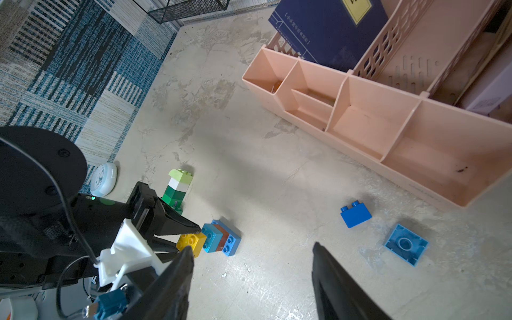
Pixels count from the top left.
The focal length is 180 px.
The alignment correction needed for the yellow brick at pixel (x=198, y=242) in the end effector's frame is 8.0 cm to the left and 12.7 cm down.
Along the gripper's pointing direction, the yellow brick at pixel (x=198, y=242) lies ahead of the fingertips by 11.6 cm.
